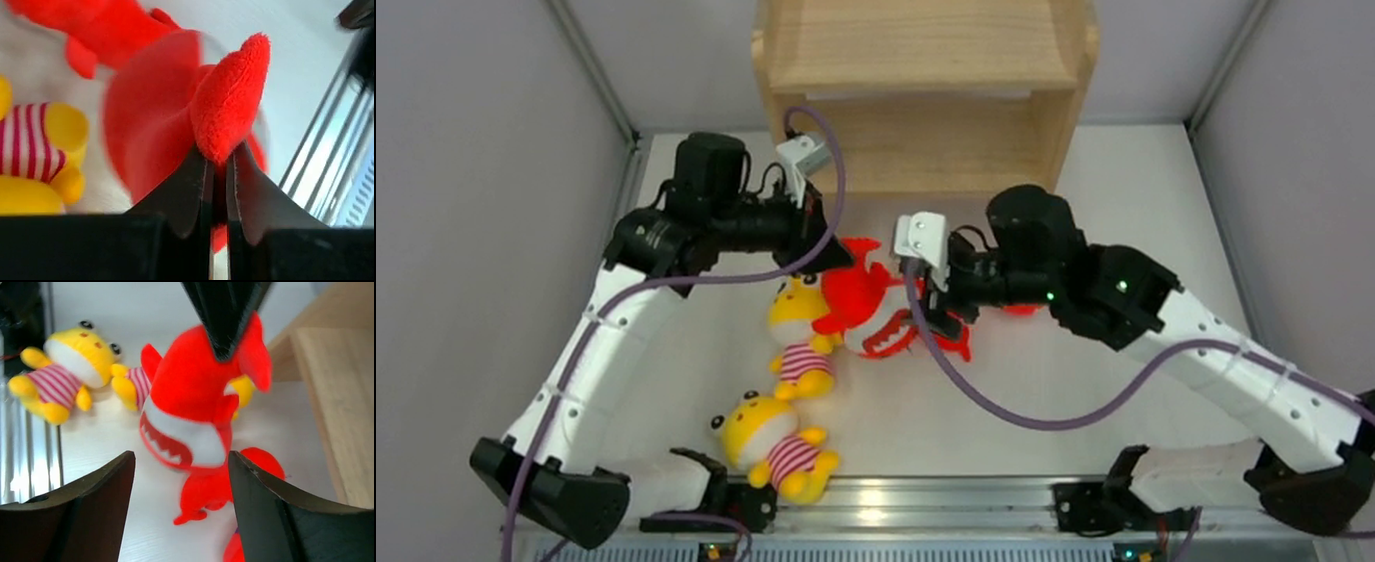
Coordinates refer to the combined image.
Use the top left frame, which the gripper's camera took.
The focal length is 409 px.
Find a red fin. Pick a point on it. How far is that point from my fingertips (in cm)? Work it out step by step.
Where the fingertips would meet: pixel (220, 144), depth ≈ 14.9 cm
Red fin: pixel (231, 92), depth ≈ 12.5 cm
Forward = object depth - fingertip depth = 12.5 - 14.9 = -2.4 cm
Right of the fingertips ≈ 0.3 cm
Down from the fingertips ≈ -1.9 cm
Straight-line distance = sqrt(forward^2 + right^2 + down^2) = sqrt((-2.4)^2 + 0.3^2 + (-1.9)^2) = 3.1 cm
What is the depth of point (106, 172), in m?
0.424
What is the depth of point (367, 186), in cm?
55.0
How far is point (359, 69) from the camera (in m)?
0.579
